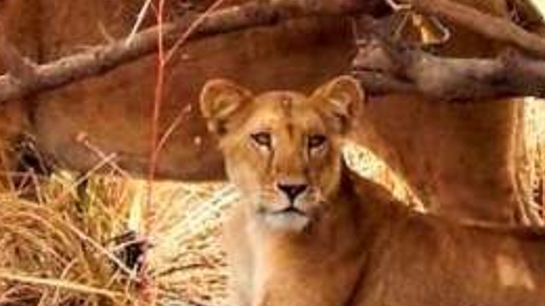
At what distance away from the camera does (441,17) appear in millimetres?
11569

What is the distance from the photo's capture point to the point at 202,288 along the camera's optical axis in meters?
14.6

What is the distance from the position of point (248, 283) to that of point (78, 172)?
1.76m

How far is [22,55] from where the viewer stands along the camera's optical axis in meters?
13.0

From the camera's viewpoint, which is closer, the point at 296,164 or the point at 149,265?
the point at 296,164

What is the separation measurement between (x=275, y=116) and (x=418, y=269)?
580 millimetres

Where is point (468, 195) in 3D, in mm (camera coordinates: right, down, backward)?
(466, 102, -13535)

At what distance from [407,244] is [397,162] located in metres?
1.09

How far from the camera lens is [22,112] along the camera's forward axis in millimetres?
13889

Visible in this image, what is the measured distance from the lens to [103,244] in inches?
544

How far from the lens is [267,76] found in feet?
44.4

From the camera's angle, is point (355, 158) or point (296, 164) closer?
point (296, 164)

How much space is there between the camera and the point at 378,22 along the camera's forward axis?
38.7 feet

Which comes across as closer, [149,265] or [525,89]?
[525,89]

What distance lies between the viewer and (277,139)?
11884 mm

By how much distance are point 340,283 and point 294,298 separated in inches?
6.9

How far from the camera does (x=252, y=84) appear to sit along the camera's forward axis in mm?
13530

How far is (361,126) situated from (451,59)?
1.56 meters

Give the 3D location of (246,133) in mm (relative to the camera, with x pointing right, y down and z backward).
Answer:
(-55, -42, -12047)

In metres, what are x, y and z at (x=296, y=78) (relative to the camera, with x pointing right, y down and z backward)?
(0.06, -0.18, -13.48)

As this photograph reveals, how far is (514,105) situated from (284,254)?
1514 millimetres
